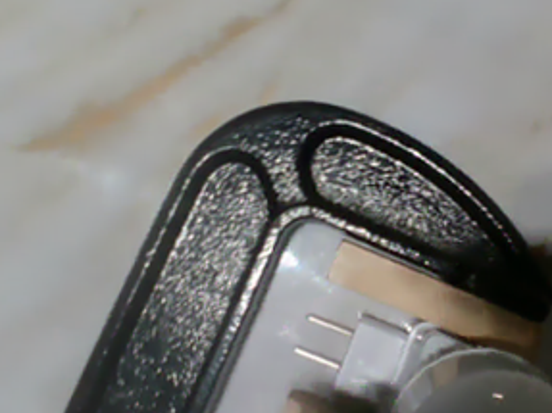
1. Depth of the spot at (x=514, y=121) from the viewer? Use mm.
around 317 mm
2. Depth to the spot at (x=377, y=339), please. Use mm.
around 305 mm
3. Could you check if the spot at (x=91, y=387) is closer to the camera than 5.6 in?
no
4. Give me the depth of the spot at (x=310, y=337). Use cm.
around 31.8 cm
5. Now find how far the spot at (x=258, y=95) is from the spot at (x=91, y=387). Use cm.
around 12.2 cm
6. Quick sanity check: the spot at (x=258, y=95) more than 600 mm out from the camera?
no
